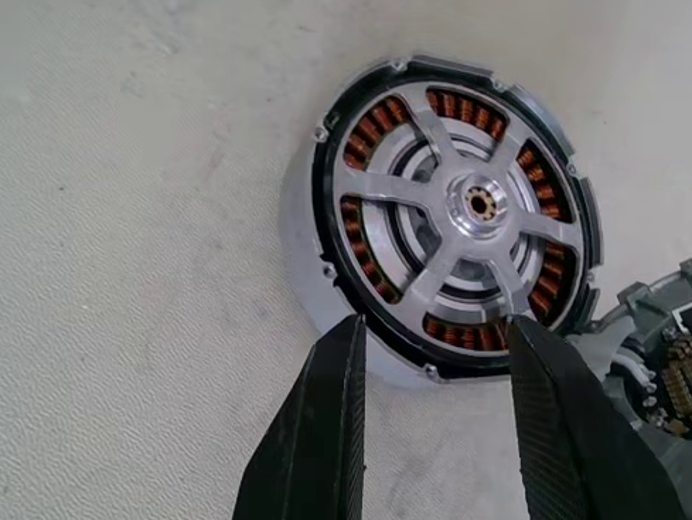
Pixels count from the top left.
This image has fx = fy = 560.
Determine whether the spoked rotor @ 457,217 is positioned at a distance of less than 25 centimeters from the camera. Answer: Yes.
how far away is the point at 156,408 from the camera in this shot
Roughly is fine. Answer: 13 centimeters.
Out of the point at 71,473 and the motor housing @ 309,286, which is closer in? Answer: The point at 71,473.
Work out how far the point at 128,70 is from the camera's viewpoint. Roughly is fine. Answer: 15 centimeters.
